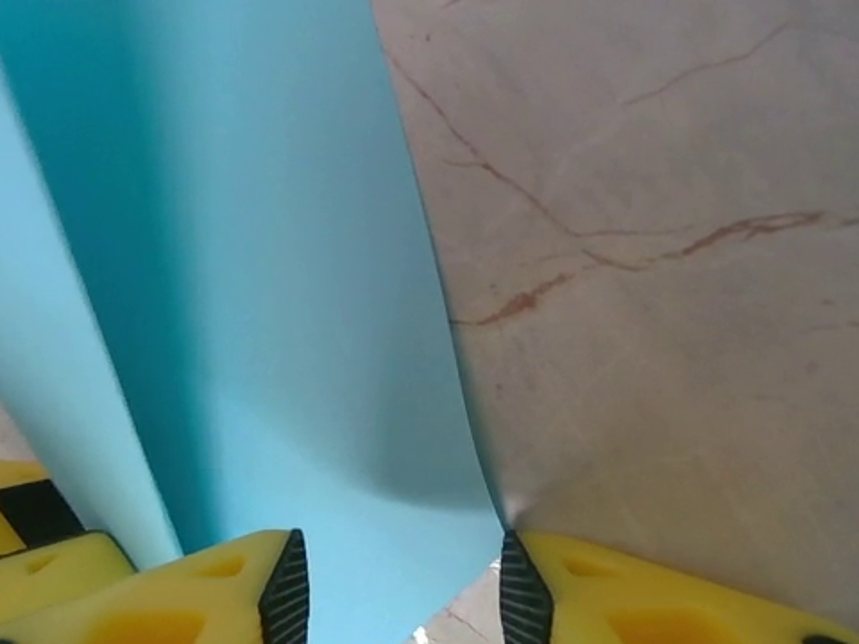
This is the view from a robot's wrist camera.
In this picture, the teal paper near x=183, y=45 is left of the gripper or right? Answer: Left.
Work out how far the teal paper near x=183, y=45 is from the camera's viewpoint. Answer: 89 mm.
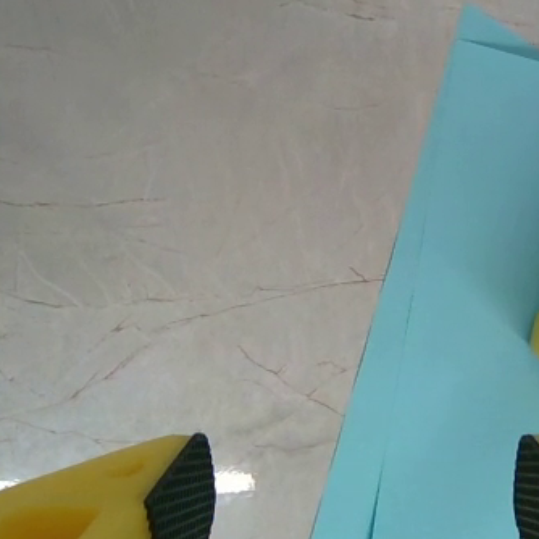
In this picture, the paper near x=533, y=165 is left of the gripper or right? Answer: Right.
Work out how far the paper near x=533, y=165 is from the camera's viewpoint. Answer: 241 mm.
